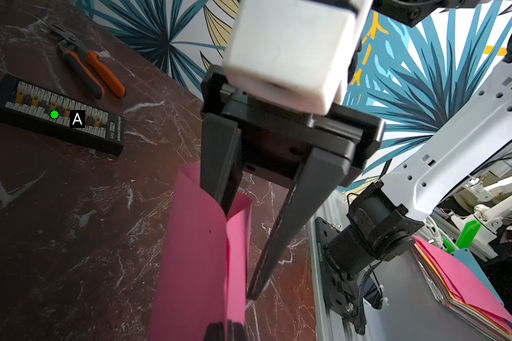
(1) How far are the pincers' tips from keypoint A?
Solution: About 33.6 centimetres.
